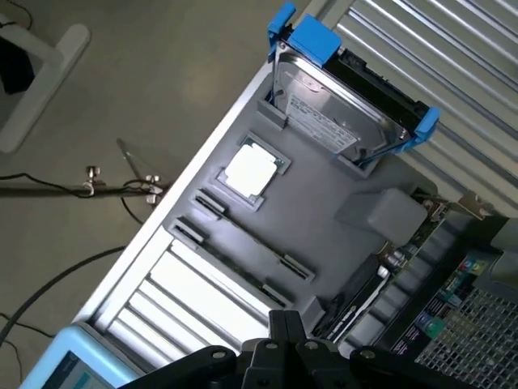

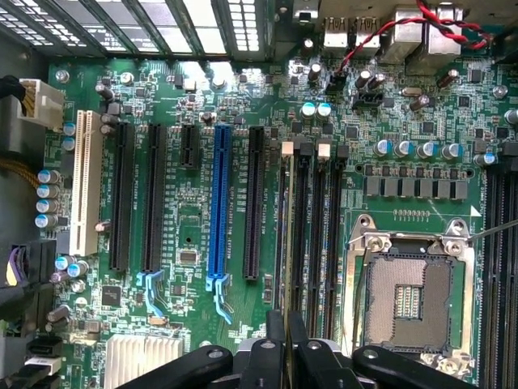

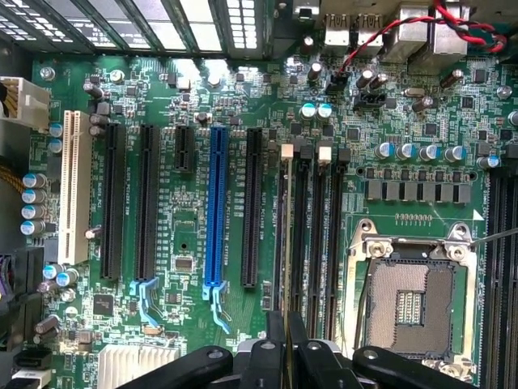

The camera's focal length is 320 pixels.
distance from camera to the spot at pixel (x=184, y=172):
7 inches
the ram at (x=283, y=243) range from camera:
7 inches
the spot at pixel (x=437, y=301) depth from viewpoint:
7 inches
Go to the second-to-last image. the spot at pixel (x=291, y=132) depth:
8 inches
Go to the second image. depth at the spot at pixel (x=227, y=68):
8 inches
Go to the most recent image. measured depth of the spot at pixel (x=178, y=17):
6 inches
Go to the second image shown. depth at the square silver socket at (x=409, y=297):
8 inches
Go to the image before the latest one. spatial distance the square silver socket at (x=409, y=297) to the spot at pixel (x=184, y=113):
7 inches
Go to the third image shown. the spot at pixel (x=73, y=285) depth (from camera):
8 inches
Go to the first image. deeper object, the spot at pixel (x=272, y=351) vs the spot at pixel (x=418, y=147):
The spot at pixel (x=418, y=147)
